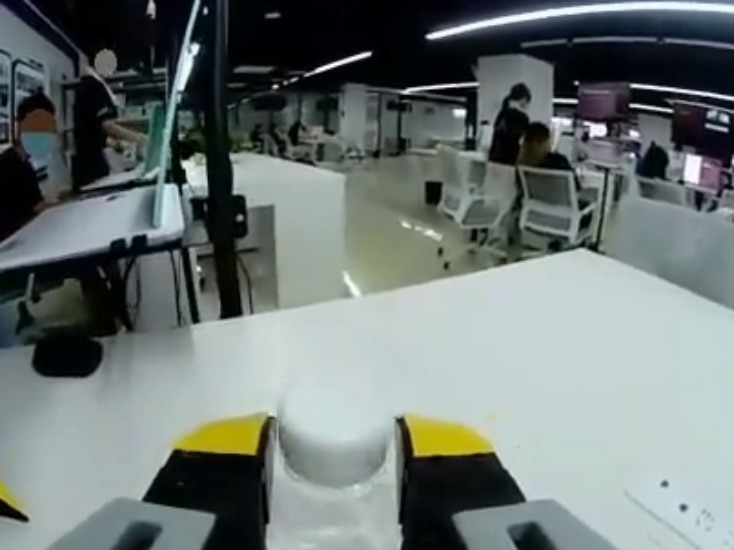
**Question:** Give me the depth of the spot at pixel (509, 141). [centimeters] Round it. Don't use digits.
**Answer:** Two hundred ninety centimetres.

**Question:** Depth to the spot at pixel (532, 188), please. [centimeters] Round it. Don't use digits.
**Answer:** Two hundred fifty-seven centimetres.

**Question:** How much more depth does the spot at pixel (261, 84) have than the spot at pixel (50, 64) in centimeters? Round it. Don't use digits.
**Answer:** One hundred eighty-four centimetres.

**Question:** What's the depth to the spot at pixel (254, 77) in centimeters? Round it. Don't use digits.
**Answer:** Four hundred fifty-six centimetres.

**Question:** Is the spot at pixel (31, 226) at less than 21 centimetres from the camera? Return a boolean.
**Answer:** False

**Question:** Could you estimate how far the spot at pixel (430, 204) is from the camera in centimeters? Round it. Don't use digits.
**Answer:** Four hundred eighty-seven centimetres.

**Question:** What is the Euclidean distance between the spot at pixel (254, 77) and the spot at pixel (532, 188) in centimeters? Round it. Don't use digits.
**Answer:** Three hundred ninety-five centimetres.

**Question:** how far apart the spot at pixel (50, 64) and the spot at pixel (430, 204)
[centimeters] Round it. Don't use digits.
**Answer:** Five hundred sixteen centimetres.

